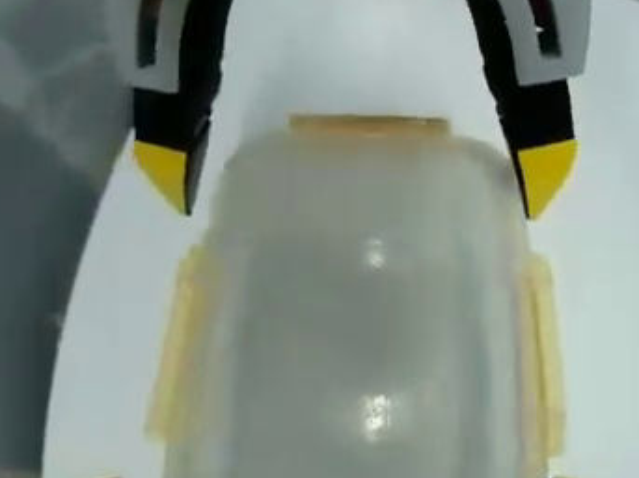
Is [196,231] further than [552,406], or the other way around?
[196,231]

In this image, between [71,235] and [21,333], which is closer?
[21,333]

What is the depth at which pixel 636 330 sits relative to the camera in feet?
0.53

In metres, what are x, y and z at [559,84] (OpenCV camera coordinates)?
(0.069, -0.049, 0.095)

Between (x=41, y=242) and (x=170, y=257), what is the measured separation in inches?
4.46

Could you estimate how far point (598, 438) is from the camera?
0.14 meters

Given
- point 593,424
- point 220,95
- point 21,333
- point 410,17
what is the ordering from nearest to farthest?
point 593,424 → point 21,333 → point 220,95 → point 410,17

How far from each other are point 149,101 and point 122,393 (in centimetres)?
14.4

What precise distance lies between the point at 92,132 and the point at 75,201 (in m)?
0.07

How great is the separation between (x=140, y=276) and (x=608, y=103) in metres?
0.38

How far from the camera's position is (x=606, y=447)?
0.433 ft

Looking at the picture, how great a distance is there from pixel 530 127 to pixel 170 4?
4.41 inches

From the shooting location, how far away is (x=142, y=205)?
239 millimetres

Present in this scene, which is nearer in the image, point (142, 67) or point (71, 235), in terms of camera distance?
point (142, 67)

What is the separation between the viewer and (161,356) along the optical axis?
0.18m

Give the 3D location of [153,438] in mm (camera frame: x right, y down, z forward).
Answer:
(-82, 93, 161)

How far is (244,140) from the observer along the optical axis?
0.26 m

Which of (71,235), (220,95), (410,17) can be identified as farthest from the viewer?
(410,17)

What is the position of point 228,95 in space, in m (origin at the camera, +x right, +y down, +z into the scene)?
(-0.070, -0.113, 0.288)

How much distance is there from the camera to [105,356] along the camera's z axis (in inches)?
7.35

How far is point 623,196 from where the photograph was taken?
20.6 cm

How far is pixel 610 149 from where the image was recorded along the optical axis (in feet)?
0.75

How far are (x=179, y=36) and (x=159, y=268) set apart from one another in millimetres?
144
